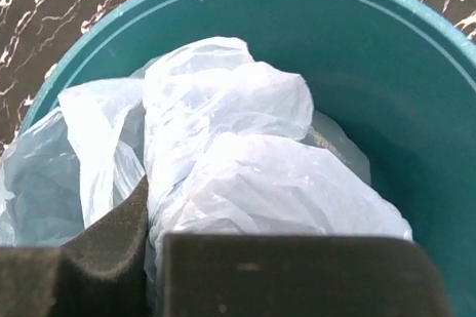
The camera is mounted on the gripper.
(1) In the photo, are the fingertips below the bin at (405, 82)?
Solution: yes
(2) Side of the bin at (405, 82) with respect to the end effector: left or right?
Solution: right
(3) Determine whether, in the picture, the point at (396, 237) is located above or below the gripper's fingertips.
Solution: below
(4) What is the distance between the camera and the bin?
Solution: 22.6 cm
